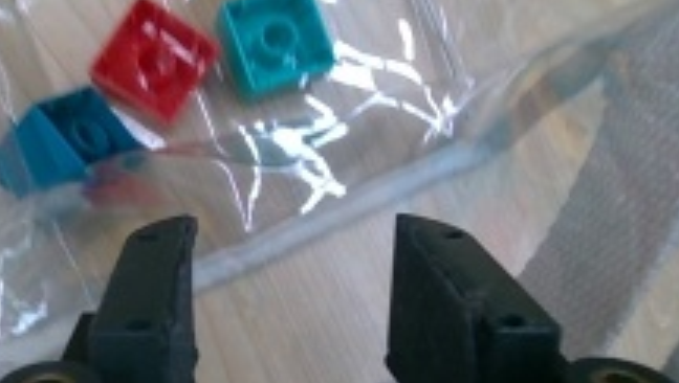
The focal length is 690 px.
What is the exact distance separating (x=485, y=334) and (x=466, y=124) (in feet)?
0.68

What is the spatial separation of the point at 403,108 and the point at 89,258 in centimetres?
12.9

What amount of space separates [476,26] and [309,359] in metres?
0.15

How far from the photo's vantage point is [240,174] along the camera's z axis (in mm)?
244

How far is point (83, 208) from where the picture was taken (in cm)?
22.4

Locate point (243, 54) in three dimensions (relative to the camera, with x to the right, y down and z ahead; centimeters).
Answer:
(-3.3, -4.7, 23.5)

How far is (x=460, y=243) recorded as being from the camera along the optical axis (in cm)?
9.4

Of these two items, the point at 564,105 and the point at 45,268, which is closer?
the point at 45,268

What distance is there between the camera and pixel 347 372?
0.819ft

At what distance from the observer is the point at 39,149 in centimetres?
19.6

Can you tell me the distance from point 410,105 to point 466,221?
5.0cm

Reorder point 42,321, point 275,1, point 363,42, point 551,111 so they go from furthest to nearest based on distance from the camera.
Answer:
point 551,111
point 363,42
point 275,1
point 42,321

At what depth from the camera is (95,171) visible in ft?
0.69

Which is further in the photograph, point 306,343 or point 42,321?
point 306,343

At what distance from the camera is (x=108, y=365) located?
68mm

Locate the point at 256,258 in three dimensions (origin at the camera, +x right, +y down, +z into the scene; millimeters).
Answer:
(-30, 24, 239)

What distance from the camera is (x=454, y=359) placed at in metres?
0.08

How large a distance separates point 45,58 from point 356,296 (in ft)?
0.46

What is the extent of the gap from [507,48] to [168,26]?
139mm

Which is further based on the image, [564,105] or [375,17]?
[564,105]

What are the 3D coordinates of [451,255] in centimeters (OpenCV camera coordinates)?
(1.4, 0.8, 9.0)

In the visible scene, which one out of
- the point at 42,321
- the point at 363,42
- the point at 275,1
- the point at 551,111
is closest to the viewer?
the point at 42,321

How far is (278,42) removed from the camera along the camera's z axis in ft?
0.78
